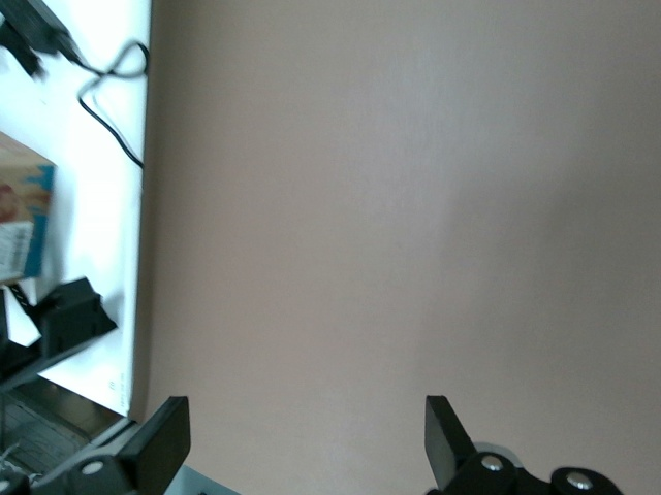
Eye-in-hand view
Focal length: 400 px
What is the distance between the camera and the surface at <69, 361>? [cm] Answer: 68.6 cm
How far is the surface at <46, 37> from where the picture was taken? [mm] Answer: 517 mm
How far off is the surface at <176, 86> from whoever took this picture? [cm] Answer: 50.3 cm
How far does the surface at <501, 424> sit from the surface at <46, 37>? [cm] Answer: 74.3 cm
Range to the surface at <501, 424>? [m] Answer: 0.459 m
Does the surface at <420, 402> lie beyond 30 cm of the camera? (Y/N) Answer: Y
